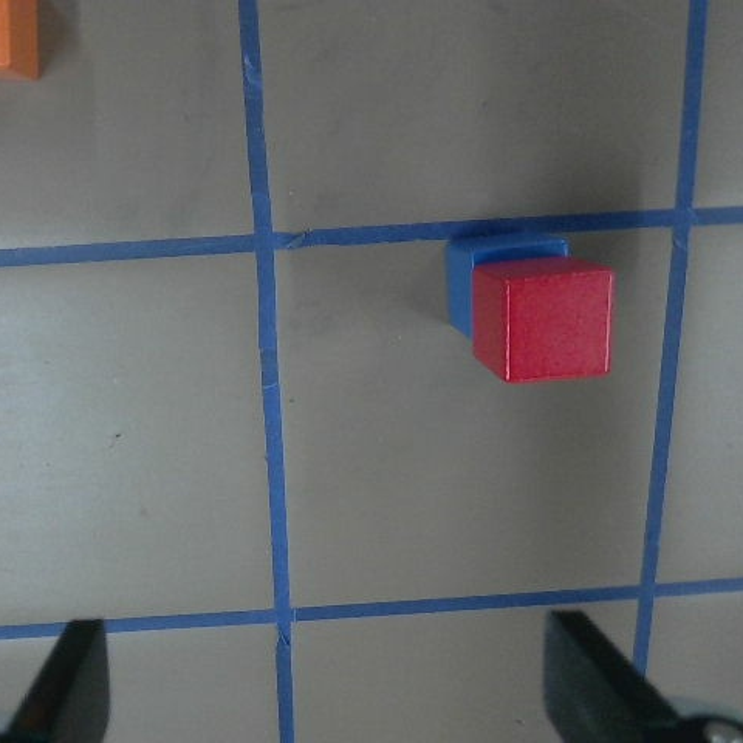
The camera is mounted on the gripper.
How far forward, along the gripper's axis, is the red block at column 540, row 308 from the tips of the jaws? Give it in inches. Around 6.7 inches to go.
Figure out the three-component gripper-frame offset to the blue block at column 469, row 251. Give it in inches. It's 3.5 inches to the right, 3.9 inches up and 8.4 inches forward.
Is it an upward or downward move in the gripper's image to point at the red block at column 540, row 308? Up, as the camera sees it.
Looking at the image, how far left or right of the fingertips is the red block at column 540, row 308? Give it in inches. About 4.3 inches to the right.
